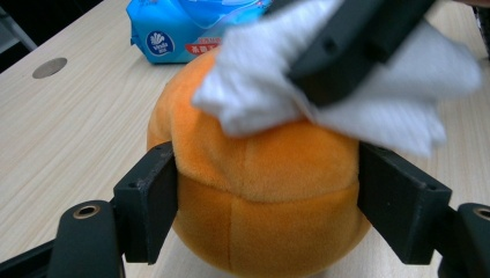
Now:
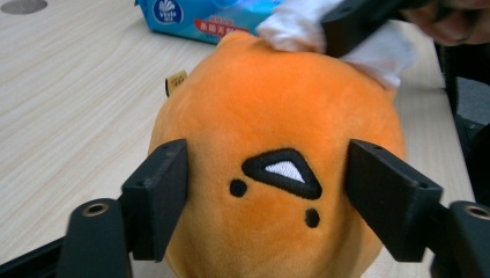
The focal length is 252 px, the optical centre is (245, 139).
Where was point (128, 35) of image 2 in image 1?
[132, 74]
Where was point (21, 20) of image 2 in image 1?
[48, 82]
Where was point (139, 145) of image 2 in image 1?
hidden
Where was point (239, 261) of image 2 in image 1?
out of view
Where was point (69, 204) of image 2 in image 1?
hidden
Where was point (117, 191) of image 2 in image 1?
hidden
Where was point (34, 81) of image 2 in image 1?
[57, 138]
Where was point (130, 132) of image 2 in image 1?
hidden
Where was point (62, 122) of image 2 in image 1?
[80, 173]
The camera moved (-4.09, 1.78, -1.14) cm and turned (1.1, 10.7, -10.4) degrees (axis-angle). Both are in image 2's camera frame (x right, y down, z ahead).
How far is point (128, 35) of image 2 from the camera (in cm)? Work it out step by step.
Same point in image 1: (132, 74)
Lens distortion: small
Without the rotation = (132, 74) rotated by (-1.1, -10.7, 10.4) degrees = (86, 47)
Parallax in x = 86 − 128 = -42 px
Pixels from centre = 86 − 245 = -159 px
Depth = (focal length × move right − pixels from centre × move ahead) / parallax = (252 × (-4.09) − (-159) × (-1.14)) / (-42) = (-1030.68 − 181.26) / (-42) = -1211.94 / (-42) = 28.9 cm
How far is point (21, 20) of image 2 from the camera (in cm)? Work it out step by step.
Same point in image 1: (48, 82)
Lens distortion: small
Without the rotation = (48, 82) rotated by (-1.1, -10.7, 10.4) degrees = (-23, 31)
Parallax in x = -23 − 21 = -44 px
Pixels from centre = -23 − 245 = -268 px
Depth = (focal length × move right − pixels from centre × move ahead) / parallax = (252 × (-4.09) − (-268) × (-1.14)) / (-44) = (-1030.68 − 305.52) / (-44) = -1336.2 / (-44) = 30.4 cm
